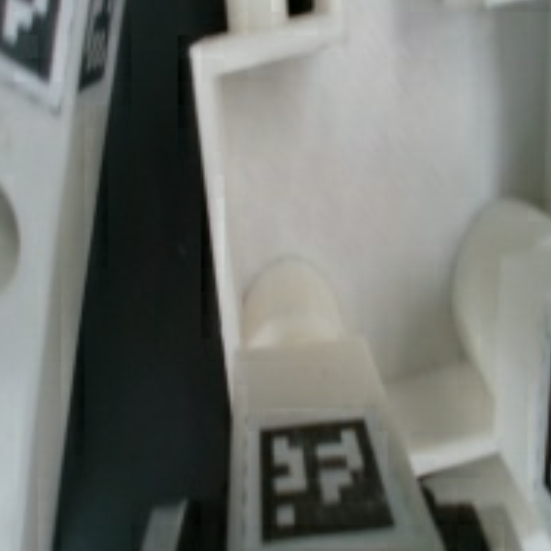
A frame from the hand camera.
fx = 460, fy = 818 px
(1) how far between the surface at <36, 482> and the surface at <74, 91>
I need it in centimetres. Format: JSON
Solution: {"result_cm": 6.0}
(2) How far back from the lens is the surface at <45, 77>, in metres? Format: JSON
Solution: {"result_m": 0.102}
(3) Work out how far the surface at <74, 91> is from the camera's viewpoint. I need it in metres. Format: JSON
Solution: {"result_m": 0.103}
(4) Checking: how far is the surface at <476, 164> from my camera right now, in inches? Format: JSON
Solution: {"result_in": 5.4}
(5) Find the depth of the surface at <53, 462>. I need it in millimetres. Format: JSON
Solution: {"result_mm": 139}
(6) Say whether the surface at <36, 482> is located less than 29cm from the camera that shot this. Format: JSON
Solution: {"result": true}
